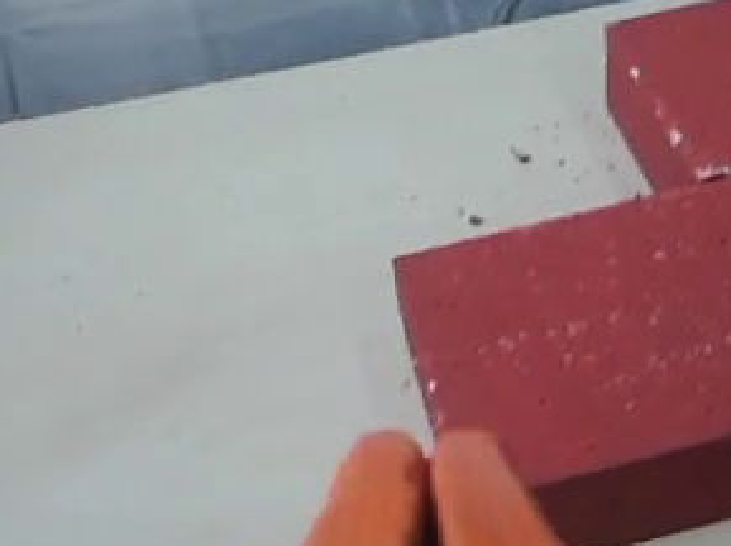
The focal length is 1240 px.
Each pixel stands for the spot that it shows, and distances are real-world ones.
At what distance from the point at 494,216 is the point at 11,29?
0.973ft

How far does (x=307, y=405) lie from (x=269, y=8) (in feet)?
0.923

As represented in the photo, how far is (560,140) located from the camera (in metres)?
0.597

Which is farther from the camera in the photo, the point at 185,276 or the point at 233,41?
the point at 233,41

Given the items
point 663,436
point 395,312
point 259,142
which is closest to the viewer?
point 663,436

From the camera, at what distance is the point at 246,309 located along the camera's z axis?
0.545 metres

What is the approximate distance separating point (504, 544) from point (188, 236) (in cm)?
49.9

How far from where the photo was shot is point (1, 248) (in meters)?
0.593

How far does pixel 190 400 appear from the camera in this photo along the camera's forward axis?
0.512 meters

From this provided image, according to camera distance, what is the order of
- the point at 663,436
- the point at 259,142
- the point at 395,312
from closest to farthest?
the point at 663,436 → the point at 395,312 → the point at 259,142

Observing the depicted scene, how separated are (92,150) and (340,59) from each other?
0.139 meters

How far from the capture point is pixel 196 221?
23.23 inches

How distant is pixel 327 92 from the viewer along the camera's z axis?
2.129ft

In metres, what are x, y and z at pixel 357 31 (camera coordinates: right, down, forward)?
(-0.004, -0.140, 0.716)

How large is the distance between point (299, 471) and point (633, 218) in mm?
162

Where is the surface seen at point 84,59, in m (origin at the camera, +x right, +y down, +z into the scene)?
(-0.157, -0.120, 0.699)

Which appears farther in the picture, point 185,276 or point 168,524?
point 185,276

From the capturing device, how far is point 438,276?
47.4 cm

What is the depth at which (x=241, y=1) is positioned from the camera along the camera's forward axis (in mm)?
690

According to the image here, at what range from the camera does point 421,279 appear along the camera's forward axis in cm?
47.5

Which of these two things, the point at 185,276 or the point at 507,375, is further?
the point at 185,276

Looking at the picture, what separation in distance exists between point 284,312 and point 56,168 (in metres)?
0.166

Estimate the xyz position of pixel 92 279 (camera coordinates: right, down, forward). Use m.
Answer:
(-0.123, 0.002, 0.570)
